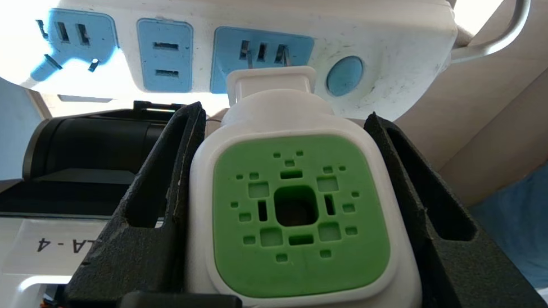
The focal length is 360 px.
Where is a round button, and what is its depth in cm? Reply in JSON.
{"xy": [344, 75], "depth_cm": 18.1}
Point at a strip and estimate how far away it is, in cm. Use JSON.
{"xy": [198, 16], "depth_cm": 15.3}
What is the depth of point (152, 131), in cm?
41.4
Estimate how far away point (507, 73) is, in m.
1.136
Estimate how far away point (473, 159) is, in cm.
142.2
